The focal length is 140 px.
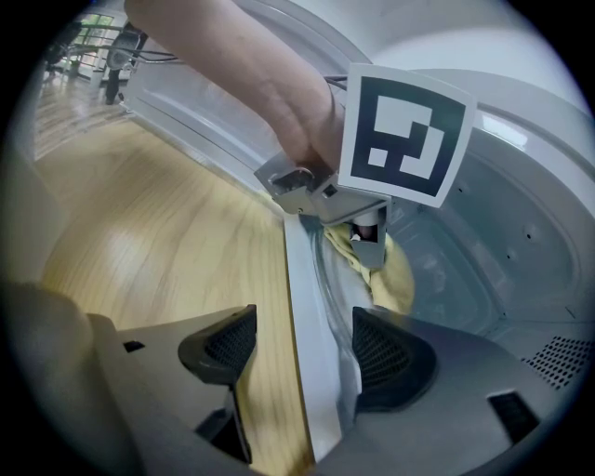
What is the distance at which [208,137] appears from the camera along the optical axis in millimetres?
160

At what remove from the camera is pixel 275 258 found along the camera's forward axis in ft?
0.558

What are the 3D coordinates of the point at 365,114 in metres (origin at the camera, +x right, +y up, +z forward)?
(0.039, 0.070, 0.062)

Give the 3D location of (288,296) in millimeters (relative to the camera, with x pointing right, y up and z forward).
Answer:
(-11, -66, 147)

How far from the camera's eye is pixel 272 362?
0.090 meters

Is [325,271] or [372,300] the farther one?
[372,300]

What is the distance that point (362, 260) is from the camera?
155mm

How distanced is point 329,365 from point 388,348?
5.8 centimetres

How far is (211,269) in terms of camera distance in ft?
0.350

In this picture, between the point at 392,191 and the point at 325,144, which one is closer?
the point at 392,191

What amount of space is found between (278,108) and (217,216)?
0.415 ft

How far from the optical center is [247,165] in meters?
0.190

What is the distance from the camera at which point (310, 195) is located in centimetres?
11.2

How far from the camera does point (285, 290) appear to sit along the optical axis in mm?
150

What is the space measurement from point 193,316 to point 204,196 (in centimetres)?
13.2

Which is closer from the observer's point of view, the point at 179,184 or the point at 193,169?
the point at 179,184

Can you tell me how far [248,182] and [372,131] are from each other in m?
0.189

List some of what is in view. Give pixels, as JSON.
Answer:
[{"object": "plate", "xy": [441, 292]}]
